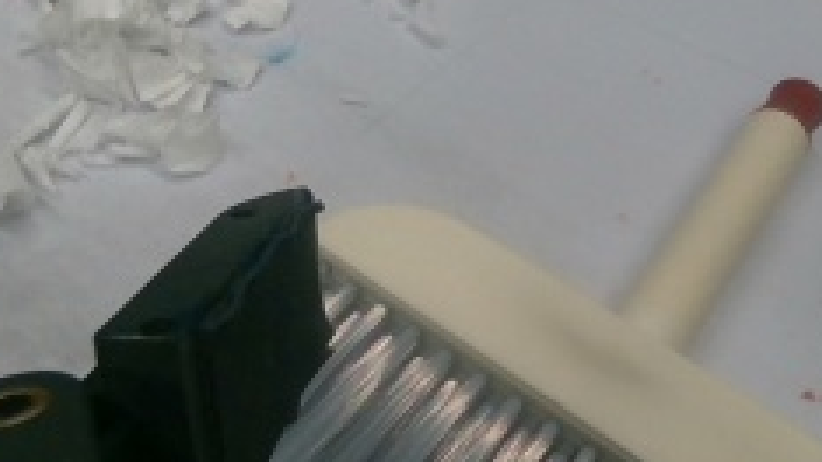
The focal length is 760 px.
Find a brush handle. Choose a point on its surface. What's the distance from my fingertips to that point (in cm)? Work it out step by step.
Where the fingertips would meet: pixel (579, 257), depth ≈ 11.2 cm
Brush handle: pixel (666, 306), depth ≈ 21.3 cm
Ahead = object depth − fingertip depth = 21.3 − 11.2 = 10.1 cm
Right of the fingertips ≈ 3.2 cm
Down from the fingertips ≈ 2.0 cm
Total distance = √(ahead² + right² + down²) = √(10.1² + 3.2² + 2.0²) = 10.8 cm
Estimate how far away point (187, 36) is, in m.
0.26
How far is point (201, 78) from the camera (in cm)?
24.7
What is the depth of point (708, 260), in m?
0.23
